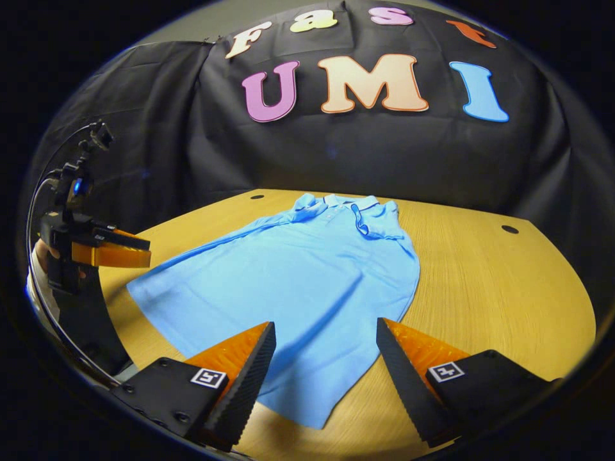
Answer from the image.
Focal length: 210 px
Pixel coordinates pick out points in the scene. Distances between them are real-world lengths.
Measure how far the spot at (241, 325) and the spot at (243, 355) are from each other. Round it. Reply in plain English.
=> Straight line: 13 cm.
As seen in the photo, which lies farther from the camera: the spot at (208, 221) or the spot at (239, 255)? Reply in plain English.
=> That's the spot at (208, 221).
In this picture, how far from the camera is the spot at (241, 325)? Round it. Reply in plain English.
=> The depth is 21 cm.
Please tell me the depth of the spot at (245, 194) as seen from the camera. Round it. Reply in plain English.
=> Depth: 82 cm.
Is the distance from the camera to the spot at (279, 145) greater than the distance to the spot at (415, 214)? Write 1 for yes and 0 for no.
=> 1
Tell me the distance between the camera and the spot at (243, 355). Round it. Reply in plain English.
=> About 9 cm from the camera.
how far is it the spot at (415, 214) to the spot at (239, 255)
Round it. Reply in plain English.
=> Approximately 46 cm.
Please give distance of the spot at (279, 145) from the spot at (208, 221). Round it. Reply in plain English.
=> approx 43 cm
